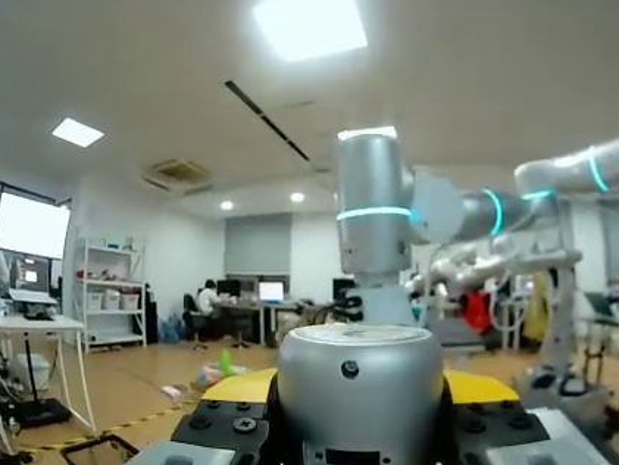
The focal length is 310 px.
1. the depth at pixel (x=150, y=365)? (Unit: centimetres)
Close to 325.1 cm.
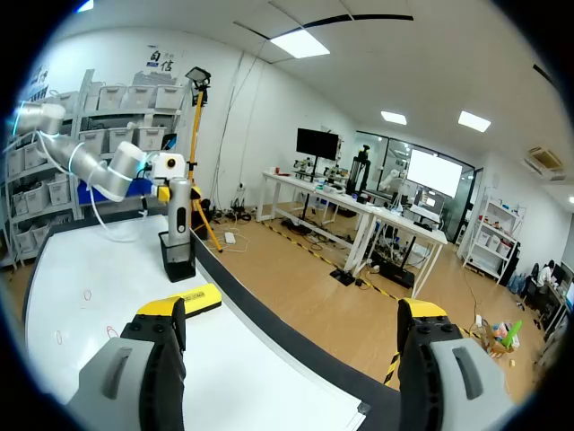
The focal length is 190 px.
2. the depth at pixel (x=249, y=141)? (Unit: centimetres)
Close to 283.5 cm.
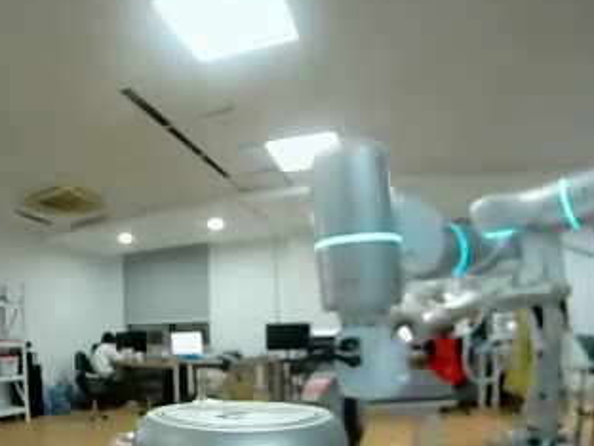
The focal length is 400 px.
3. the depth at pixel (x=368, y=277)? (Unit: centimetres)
Close to 41.9 cm.
